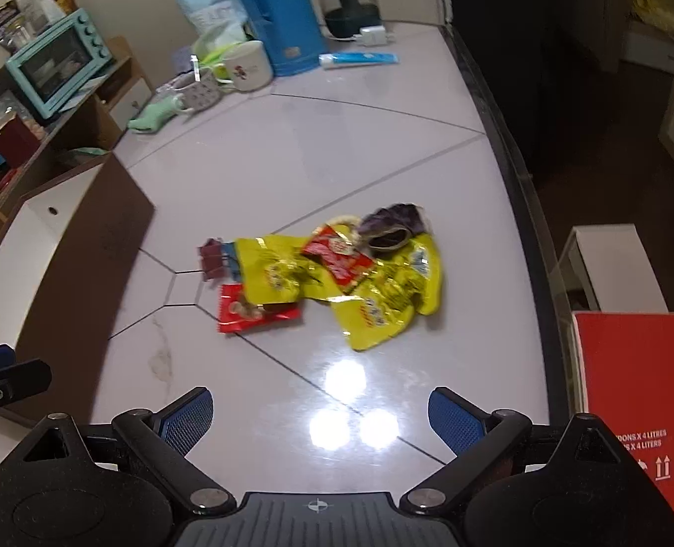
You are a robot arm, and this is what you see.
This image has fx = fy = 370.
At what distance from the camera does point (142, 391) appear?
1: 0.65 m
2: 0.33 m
2
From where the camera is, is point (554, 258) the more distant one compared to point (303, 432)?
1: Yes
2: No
1
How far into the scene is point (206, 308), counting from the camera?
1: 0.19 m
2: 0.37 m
2
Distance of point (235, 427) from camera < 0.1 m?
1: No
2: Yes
1
